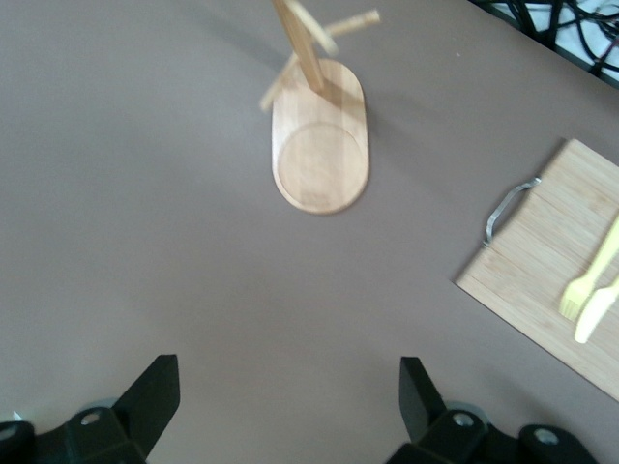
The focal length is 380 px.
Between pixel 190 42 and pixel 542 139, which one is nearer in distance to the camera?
pixel 542 139

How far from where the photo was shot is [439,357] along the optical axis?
521mm

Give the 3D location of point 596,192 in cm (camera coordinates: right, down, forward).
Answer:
(36.1, -5.5, 47.2)

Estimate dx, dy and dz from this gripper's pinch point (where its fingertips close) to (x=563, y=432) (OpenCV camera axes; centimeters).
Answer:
(7.5, -1.1, -6.8)

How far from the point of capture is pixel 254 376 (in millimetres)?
563

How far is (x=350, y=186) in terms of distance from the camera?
1.732 ft

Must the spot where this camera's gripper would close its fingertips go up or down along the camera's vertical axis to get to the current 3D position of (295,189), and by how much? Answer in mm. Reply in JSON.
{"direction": "up", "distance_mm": 129}

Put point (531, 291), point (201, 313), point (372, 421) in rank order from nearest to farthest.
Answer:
point (531, 291)
point (372, 421)
point (201, 313)

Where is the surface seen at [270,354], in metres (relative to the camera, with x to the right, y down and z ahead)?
(-0.063, 0.176, 0.558)

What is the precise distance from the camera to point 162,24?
1.893 ft

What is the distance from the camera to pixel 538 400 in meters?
0.50

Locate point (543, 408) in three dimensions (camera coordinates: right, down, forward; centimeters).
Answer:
(31.1, 23.3, 50.2)

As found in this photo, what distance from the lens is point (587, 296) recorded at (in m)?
0.47

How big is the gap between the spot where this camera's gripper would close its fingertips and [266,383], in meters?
0.43

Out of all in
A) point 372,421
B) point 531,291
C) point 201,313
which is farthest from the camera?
point 201,313

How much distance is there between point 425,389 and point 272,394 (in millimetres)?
484

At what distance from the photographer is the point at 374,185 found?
0.53m

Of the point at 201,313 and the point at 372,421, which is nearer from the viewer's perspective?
the point at 372,421

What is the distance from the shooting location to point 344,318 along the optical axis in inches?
21.29

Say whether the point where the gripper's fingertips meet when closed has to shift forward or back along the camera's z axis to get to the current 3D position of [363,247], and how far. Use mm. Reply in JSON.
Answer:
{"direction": "forward", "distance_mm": 371}

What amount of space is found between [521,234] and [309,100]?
34.2 centimetres

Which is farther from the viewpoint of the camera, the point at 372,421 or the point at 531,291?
the point at 372,421

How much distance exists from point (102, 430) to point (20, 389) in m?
0.71

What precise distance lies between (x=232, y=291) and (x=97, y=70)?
1.366 ft

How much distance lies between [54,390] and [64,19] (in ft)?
1.99

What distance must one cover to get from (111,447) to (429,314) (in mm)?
488

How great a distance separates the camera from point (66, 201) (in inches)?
23.89
